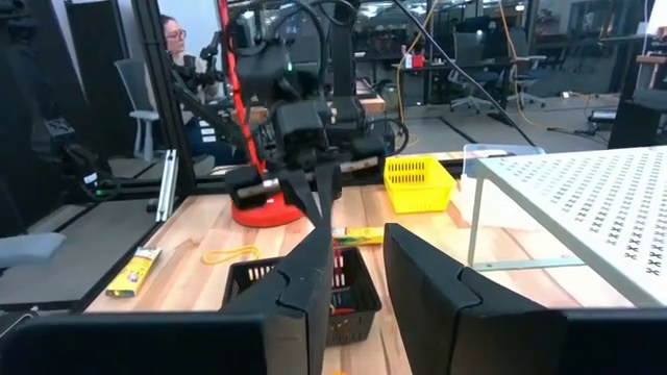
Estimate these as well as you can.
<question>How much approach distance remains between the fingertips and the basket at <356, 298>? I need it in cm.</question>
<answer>23.0</answer>
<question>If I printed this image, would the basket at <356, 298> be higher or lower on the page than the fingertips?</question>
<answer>lower</answer>
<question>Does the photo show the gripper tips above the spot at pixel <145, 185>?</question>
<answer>no</answer>
